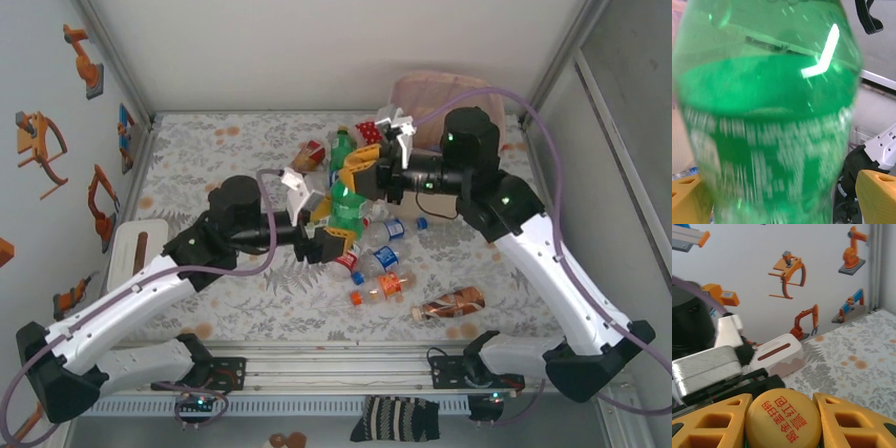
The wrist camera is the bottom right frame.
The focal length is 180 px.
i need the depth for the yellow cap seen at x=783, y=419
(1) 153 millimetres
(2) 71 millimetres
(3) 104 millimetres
(2) 71 millimetres
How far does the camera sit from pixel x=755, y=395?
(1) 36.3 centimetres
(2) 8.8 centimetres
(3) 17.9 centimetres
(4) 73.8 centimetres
(3) 17.9 centimetres
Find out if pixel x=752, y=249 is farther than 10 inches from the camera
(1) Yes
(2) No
(1) Yes
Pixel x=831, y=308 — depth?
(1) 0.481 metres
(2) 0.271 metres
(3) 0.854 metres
(3) 0.854 metres
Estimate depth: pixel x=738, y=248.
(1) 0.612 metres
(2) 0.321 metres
(1) 0.612 metres
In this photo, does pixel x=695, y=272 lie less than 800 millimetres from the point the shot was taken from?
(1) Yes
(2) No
(1) Yes
